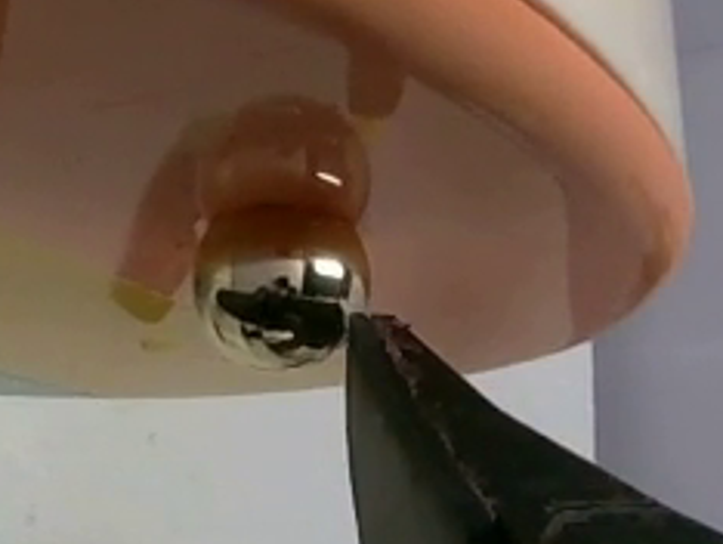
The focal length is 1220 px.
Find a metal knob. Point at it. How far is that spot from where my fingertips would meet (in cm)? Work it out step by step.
Where the fingertips would meet: at (146, 337), depth ≈ 14.9 cm
Metal knob: at (285, 273), depth ≈ 14.7 cm
Ahead = object depth − fingertip depth = 14.7 − 14.9 = -0.2 cm
Right of the fingertips ≈ 1.7 cm
Down from the fingertips ≈ -0.8 cm
Straight-line distance = √(ahead² + right² + down²) = √((-0.2)² + 1.7² + (-0.8)²) = 1.9 cm
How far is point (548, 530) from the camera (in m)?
0.080
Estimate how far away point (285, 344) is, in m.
0.151
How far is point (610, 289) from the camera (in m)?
0.180
